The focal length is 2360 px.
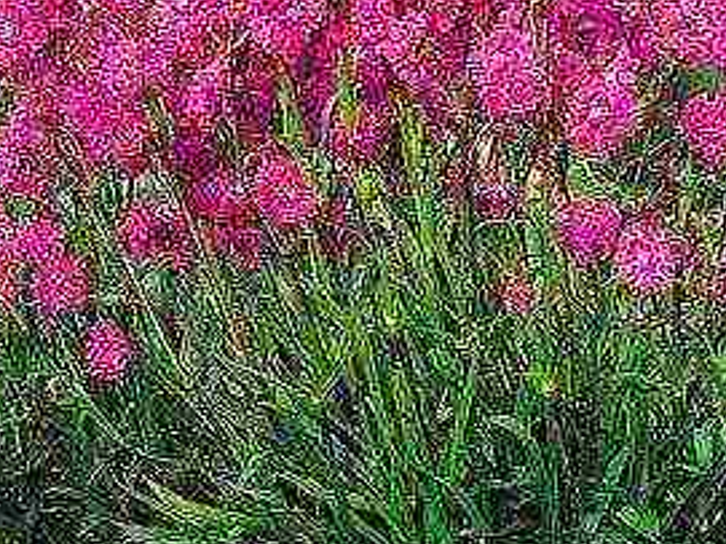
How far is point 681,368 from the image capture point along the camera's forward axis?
3386 mm

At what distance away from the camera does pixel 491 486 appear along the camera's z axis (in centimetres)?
329

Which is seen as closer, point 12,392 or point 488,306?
point 488,306

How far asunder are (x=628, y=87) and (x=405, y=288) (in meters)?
0.53

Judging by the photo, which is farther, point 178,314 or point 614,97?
point 178,314

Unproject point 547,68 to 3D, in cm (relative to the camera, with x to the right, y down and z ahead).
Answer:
(24, -27, 315)

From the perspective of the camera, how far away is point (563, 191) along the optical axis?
3.36 metres

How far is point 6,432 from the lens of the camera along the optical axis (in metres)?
4.02

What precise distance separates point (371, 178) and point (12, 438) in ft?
2.99

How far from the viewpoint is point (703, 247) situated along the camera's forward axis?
351cm

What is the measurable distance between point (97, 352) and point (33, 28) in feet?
1.73

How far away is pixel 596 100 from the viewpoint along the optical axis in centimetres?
306

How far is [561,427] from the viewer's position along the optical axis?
3297 millimetres

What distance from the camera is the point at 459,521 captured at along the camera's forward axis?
3.32 metres

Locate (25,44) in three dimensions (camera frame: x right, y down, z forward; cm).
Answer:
(-48, -33, 335)

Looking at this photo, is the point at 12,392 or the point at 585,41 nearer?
the point at 585,41

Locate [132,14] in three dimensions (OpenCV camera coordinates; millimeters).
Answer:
(-327, -365, 3336)

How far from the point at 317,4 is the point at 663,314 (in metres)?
0.69

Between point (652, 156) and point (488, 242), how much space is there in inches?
28.4

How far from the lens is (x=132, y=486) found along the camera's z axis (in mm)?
3887

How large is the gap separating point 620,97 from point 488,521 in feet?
2.10
